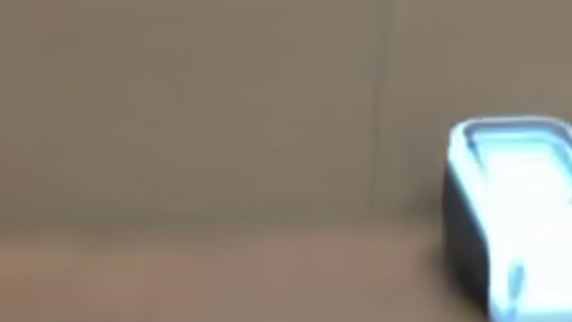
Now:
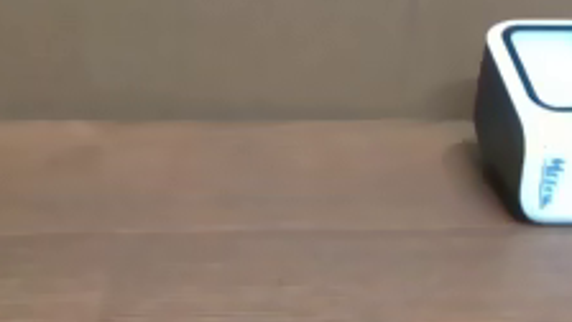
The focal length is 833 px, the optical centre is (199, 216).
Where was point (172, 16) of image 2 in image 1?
[149, 135]
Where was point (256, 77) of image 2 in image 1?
[232, 190]
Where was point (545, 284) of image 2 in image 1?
out of view
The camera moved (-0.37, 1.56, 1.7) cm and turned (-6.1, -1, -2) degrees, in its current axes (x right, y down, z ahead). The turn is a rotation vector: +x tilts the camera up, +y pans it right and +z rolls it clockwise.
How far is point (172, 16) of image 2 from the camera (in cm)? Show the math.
Same point in image 1: (149, 135)
Lens distortion: small
Corrected for the turn = (149, 135) rotated by (6.1, 1, 2) degrees = (167, 43)
Parallax in y = 43 - 16 = 27 px
Pixels from centre = 43 - 216 = -173 px
Depth = (focal length * move down - pixels from centre * move ahead) / parallax = (833 * 1.56 - (-173) * 1.7) / 27 = (1299.48 - (-294.1)) / 27 = 1593.58 / 27 = 59.0 cm
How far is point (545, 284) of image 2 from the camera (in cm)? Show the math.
Same point in image 1: out of view, so can't triangulate
Estimated depth ≈ 43.5 cm
